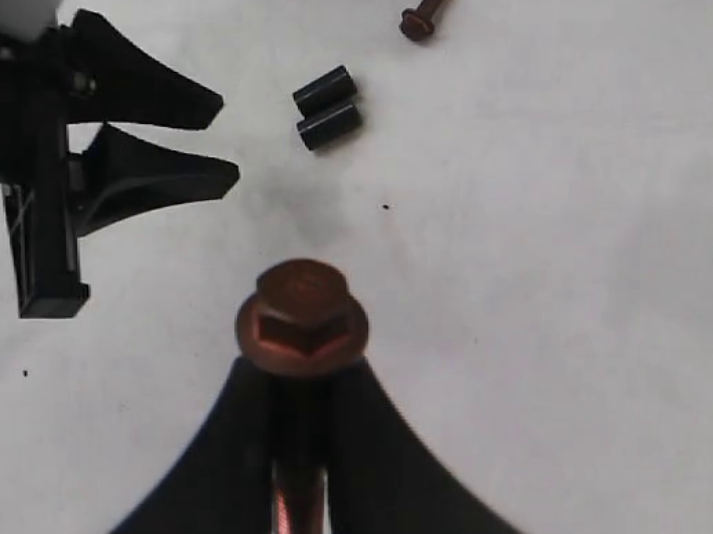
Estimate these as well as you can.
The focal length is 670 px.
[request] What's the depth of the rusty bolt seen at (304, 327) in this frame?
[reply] Roughly 90 millimetres from the viewpoint.
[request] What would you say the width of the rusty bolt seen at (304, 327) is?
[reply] Looks like 18 millimetres.
